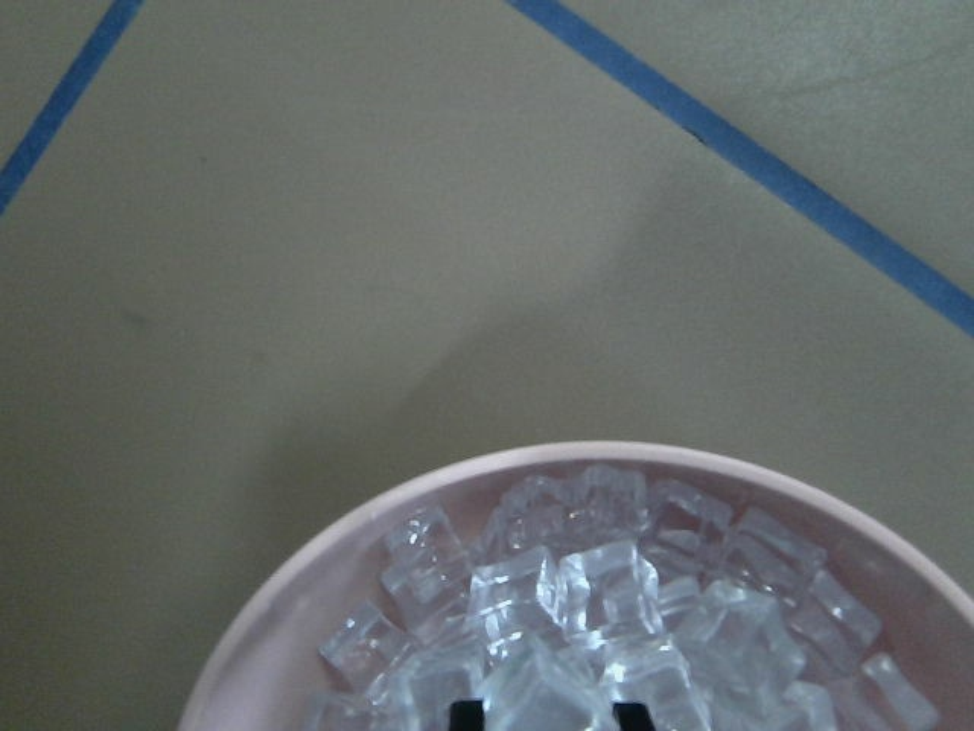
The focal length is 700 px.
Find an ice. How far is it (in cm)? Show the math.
Location: (606, 585)
Opposite edges: (562, 604), (655, 584)
Size in the image = √((655 - 562)² + (604 - 584)²) = 95 px
True size ≈ 2.6 cm
Depth = focal length · true size / size in the image = 700 · 2.6 / 95 = 19.2 cm
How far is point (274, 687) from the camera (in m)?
0.194
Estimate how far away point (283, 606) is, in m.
0.172
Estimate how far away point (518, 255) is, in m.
0.242
